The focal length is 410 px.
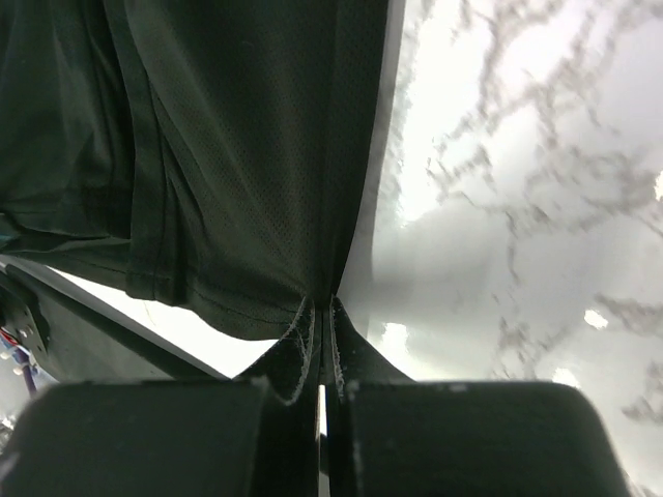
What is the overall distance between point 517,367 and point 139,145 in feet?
0.574

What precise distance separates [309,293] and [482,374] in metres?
0.064

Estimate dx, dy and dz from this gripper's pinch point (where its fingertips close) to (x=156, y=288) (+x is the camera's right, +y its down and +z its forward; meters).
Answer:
(-0.086, -0.001, 0.057)

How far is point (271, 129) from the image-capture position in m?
0.134

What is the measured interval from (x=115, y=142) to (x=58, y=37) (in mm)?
49

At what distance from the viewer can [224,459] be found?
30 millimetres

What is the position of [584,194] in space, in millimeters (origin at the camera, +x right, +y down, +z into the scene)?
(59, -13, 92)

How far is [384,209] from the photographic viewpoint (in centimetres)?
12.3

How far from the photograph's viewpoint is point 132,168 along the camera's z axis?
0.193 metres

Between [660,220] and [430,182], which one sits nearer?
[660,220]

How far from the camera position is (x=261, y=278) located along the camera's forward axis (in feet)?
0.549

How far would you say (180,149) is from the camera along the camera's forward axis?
0.169 meters

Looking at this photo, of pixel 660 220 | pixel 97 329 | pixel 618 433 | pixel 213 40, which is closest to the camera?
pixel 660 220

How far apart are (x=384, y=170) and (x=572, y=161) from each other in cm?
4.7

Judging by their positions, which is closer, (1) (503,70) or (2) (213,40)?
(1) (503,70)

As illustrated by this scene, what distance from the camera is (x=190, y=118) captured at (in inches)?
6.03

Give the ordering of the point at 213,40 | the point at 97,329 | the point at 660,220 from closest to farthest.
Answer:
the point at 660,220 < the point at 213,40 < the point at 97,329

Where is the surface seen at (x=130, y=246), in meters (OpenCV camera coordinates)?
(-0.100, -0.001, 0.203)

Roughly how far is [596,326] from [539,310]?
0.044 feet

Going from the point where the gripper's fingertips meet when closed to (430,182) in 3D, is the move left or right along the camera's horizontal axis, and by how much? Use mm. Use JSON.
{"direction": "right", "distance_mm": 30}

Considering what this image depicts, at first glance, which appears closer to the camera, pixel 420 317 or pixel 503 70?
pixel 503 70

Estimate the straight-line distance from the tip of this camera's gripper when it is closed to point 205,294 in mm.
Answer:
71

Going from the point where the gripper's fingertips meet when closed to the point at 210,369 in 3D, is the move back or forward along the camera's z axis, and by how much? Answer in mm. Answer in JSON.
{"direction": "forward", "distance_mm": 75}

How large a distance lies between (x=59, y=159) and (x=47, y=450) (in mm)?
238

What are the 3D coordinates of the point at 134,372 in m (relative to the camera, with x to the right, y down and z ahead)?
(-0.136, 0.085, 0.279)

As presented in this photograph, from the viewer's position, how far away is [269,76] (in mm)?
127

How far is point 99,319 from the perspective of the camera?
28.1cm
